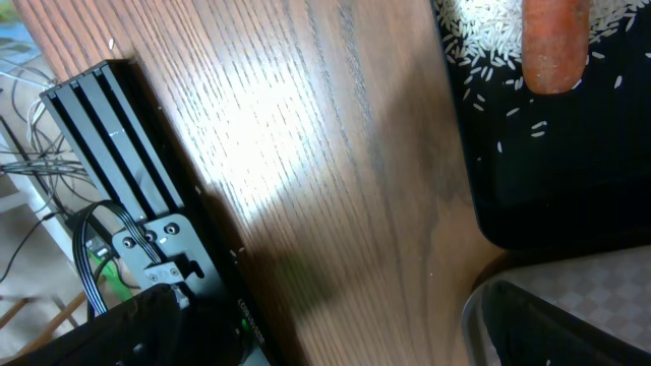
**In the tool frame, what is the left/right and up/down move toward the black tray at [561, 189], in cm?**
right 14.9 cm, down 2.2 cm

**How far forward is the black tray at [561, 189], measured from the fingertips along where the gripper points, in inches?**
approx. 4.5 in

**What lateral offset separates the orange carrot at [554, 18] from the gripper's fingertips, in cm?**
right 10.9 cm

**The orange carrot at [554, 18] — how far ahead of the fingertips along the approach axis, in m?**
approx. 0.104 m

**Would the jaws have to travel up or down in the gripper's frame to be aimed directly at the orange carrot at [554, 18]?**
up

